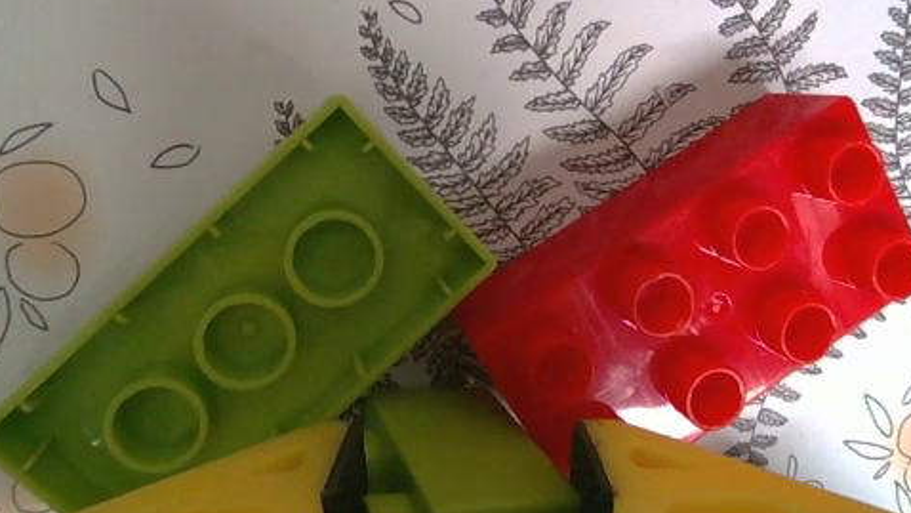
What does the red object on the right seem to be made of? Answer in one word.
Plastic
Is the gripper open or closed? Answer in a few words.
Closed on a green object
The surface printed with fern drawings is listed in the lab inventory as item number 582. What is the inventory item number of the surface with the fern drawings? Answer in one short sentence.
Its inventory item number is 582.
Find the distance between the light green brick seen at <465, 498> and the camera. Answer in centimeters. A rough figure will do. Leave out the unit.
8
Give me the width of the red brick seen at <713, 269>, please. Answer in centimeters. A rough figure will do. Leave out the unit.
4
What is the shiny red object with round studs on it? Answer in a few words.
A toy building brick
